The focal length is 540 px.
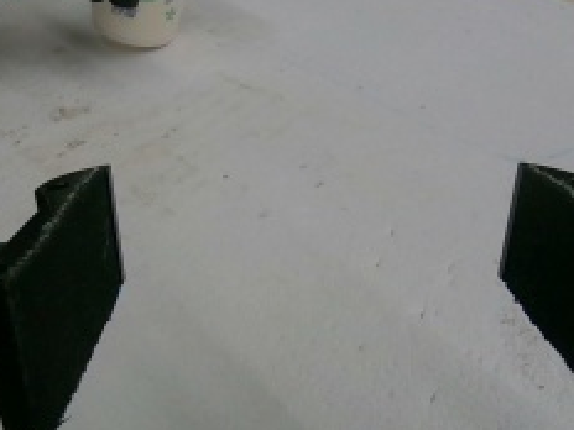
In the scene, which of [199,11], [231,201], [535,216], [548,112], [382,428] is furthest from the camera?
[199,11]

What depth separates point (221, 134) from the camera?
276mm

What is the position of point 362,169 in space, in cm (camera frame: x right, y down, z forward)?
(3.6, -2.2, 25.8)

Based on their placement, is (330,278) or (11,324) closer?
(11,324)

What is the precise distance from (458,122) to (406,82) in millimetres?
45

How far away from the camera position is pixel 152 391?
0.575 ft

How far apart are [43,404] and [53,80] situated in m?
0.280

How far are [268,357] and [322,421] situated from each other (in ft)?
0.095

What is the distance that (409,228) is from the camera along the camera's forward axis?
0.229 meters

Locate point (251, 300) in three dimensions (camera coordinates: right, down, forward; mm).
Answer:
(-14, 32, 202)

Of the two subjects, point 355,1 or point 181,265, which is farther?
point 355,1

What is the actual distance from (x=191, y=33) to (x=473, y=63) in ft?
0.592

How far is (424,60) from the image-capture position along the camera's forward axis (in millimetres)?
332

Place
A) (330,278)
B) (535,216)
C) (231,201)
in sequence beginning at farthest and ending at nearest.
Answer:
(231,201), (330,278), (535,216)

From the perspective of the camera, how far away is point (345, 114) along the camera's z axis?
0.290 meters

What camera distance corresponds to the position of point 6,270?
7.2 centimetres

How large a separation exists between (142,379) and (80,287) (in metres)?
0.097

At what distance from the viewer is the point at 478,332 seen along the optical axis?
193mm

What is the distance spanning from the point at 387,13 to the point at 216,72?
5.44 inches

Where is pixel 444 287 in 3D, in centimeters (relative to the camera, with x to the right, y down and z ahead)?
(6.0, 2.8, 20.7)

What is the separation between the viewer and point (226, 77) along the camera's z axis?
0.316m

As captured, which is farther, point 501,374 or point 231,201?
point 231,201

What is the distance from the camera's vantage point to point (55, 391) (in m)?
0.081
